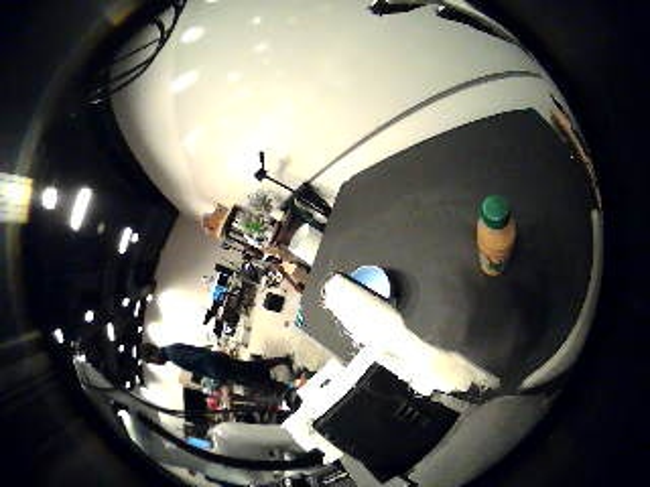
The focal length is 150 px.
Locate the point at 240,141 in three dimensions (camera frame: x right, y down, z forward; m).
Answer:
(-0.610, -0.722, 0.927)

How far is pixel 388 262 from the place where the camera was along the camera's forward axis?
478 millimetres

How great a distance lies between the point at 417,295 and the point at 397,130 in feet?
2.370

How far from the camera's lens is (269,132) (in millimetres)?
826

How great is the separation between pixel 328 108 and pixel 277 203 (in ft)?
4.002

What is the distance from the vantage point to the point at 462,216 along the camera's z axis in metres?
0.338

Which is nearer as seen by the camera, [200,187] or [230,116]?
[230,116]

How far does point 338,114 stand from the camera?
628mm

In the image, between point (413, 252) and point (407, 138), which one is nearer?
point (413, 252)

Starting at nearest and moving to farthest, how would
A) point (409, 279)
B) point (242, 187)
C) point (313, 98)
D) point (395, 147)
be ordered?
point (409, 279) → point (313, 98) → point (395, 147) → point (242, 187)

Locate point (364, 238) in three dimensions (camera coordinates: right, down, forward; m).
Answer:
(0.156, -0.012, 0.625)

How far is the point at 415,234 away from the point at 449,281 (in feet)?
0.596

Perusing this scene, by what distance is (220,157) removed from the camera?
114.3cm

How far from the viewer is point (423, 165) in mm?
535

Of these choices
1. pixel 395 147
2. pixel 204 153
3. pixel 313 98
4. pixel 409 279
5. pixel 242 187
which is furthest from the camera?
pixel 242 187

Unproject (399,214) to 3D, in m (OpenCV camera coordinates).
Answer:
(0.265, -0.099, 0.537)

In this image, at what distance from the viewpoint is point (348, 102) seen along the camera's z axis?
55.3cm

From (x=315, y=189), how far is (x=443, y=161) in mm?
952

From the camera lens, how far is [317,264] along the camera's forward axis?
2.649 ft

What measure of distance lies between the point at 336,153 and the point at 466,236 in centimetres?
80.1

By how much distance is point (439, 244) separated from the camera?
36.5 centimetres

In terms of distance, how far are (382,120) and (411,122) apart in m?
0.132
